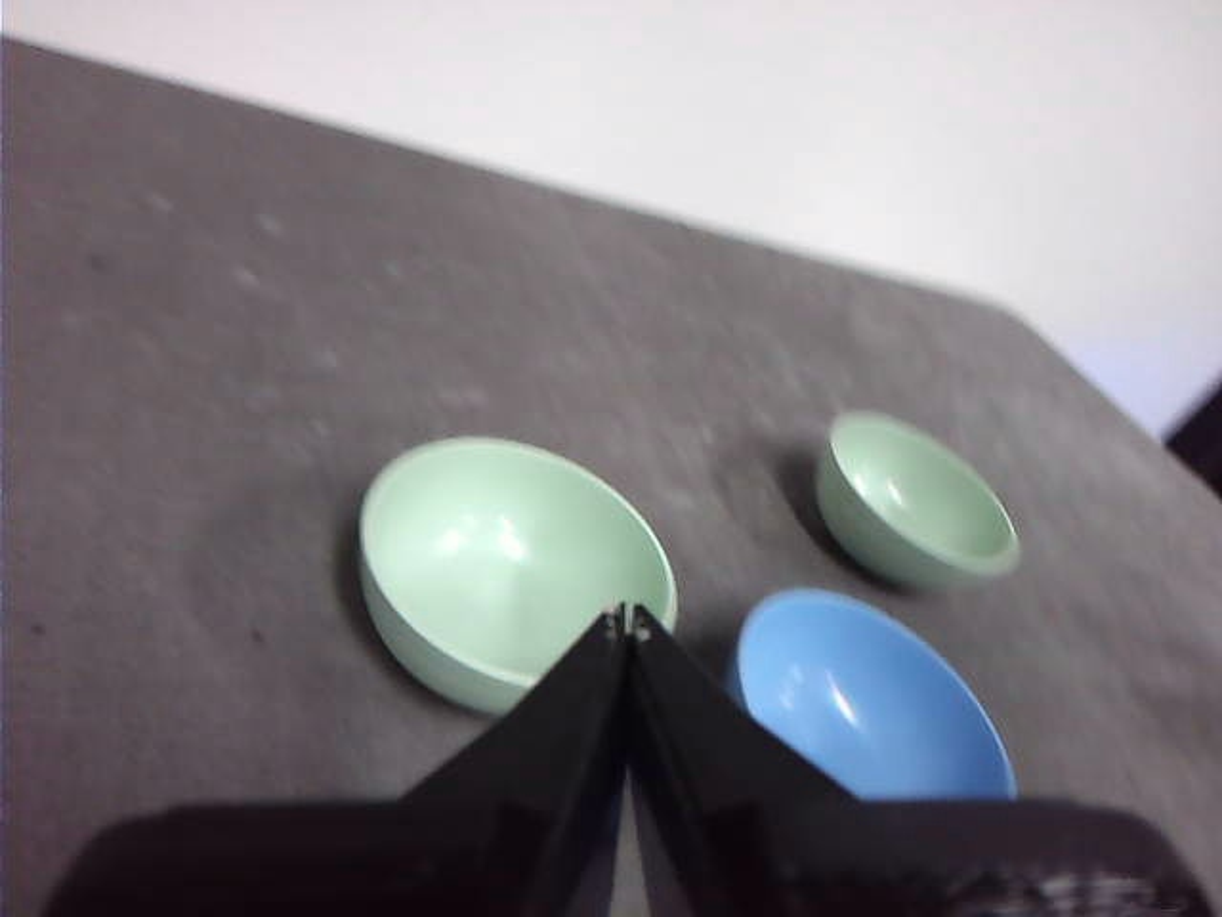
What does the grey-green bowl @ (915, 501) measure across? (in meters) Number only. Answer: 0.129
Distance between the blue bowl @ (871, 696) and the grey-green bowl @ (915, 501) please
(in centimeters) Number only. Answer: 21.5
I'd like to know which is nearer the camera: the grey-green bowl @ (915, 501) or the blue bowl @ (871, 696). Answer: blue bowl
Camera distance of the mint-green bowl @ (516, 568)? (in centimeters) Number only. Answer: 41.9
